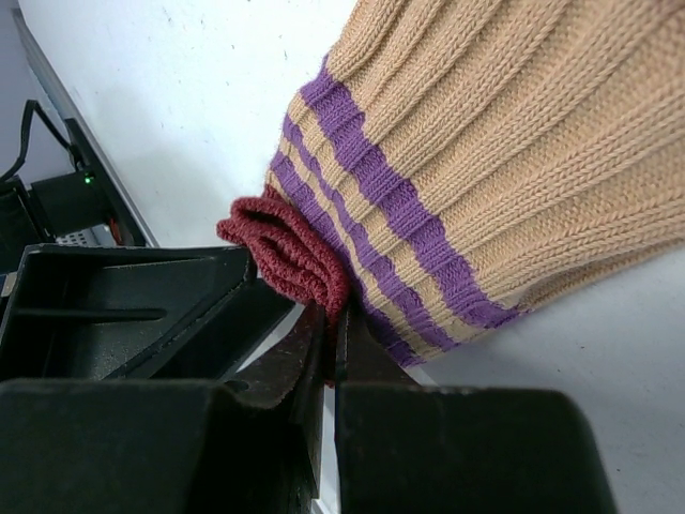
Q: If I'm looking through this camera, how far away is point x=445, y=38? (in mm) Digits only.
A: 80
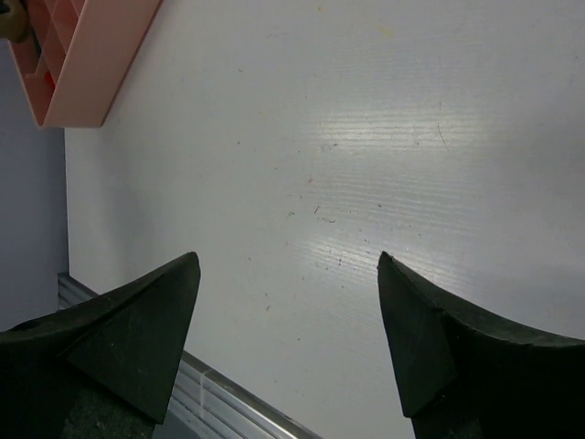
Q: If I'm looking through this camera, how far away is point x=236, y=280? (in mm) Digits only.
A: 411
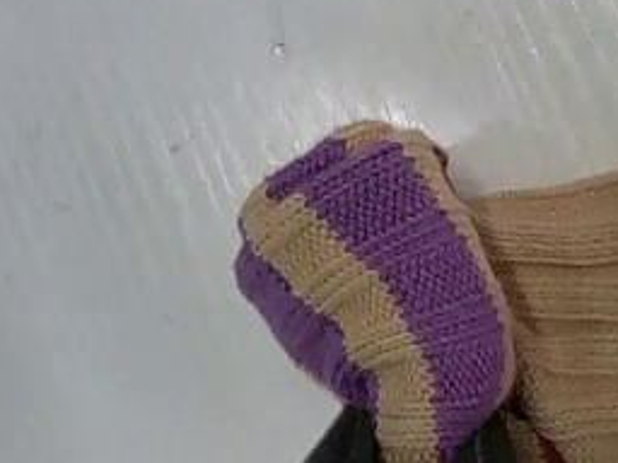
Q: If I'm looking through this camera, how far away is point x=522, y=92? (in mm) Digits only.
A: 150
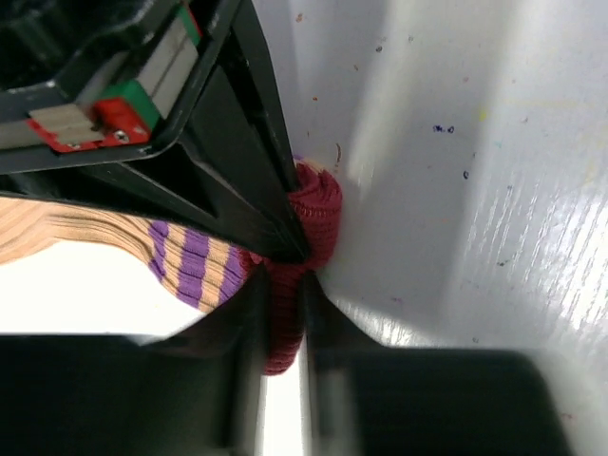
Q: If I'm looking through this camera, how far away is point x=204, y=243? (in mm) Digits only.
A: 160
